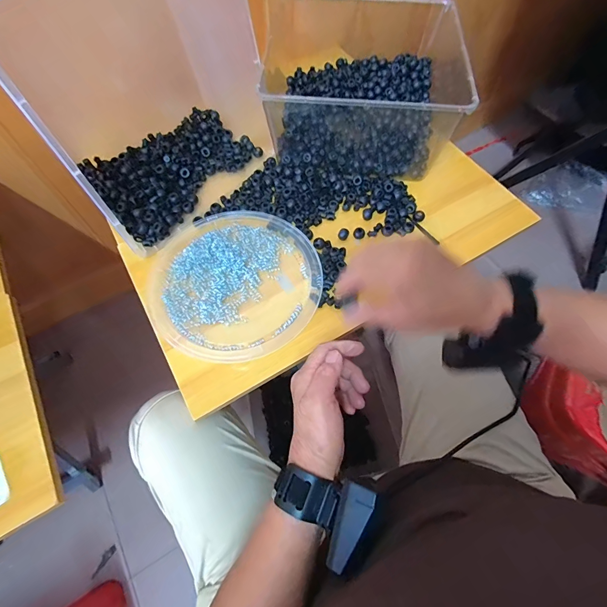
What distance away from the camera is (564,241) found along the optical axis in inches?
44.49

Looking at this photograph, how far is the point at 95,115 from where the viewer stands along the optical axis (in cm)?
50.4

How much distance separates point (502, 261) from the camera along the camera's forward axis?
3.514 ft

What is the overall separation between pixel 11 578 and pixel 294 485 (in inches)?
34.84

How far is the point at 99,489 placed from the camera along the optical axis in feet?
2.60

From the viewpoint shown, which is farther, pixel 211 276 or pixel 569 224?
pixel 569 224

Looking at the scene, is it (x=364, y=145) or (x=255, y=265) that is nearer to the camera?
(x=255, y=265)

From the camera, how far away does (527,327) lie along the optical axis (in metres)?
0.29

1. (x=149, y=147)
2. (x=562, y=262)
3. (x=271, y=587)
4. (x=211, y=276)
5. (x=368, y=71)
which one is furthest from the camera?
(x=562, y=262)

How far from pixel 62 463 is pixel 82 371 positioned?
0.25 metres

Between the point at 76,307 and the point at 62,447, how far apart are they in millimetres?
393

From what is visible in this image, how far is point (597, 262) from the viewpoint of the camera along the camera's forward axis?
96.0 cm

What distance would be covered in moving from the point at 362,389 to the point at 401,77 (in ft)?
1.90

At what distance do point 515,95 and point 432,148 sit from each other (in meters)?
1.11

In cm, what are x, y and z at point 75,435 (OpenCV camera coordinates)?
(-54.6, 31.6, 81.2)

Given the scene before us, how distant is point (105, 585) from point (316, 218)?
0.84m

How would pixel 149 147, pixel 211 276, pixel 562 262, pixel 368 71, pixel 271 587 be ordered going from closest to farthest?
pixel 271 587
pixel 211 276
pixel 149 147
pixel 368 71
pixel 562 262

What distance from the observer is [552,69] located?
4.028 feet

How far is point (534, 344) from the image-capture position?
0.989 ft

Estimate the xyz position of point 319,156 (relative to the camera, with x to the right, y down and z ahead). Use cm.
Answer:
(2.7, -24.9, 57.6)

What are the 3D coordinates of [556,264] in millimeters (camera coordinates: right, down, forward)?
(799, -123, 1070)

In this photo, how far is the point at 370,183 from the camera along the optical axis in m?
0.56
